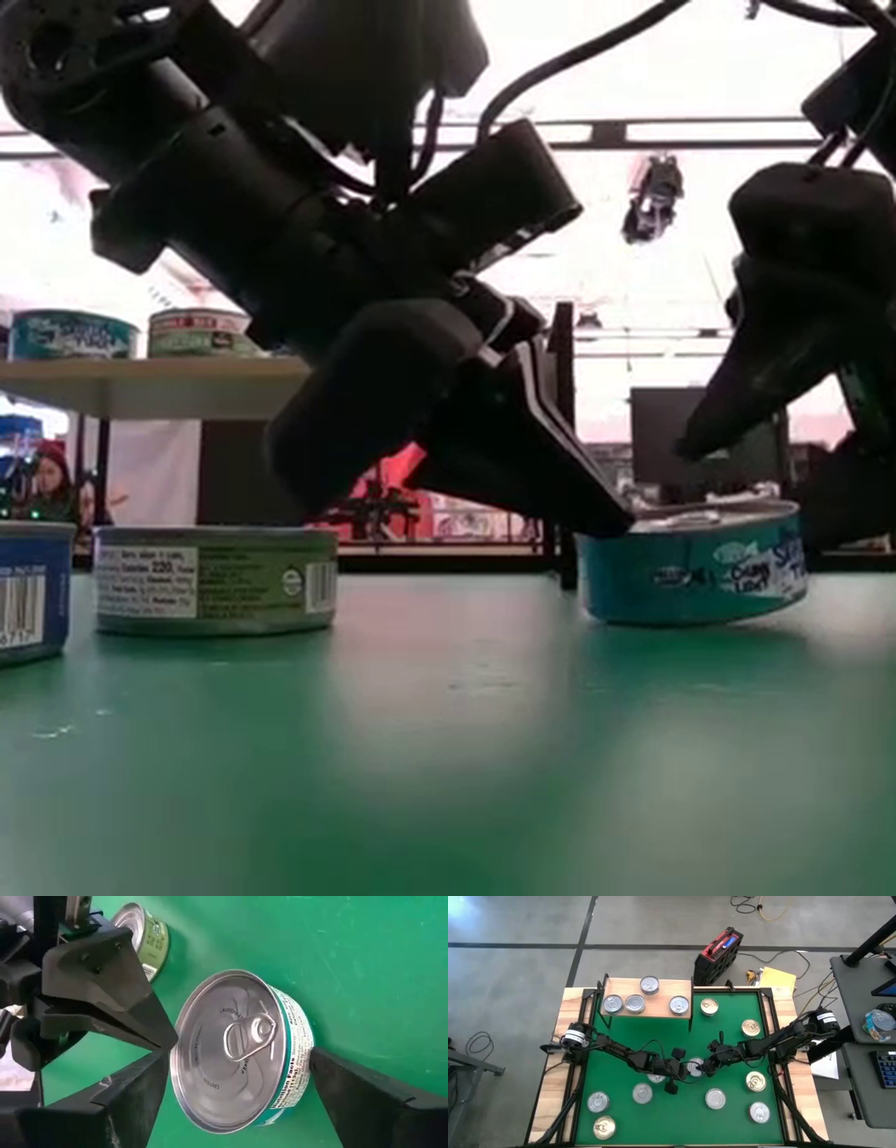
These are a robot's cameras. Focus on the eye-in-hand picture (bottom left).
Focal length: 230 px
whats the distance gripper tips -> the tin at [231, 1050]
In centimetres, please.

1.2 centimetres, roughly.

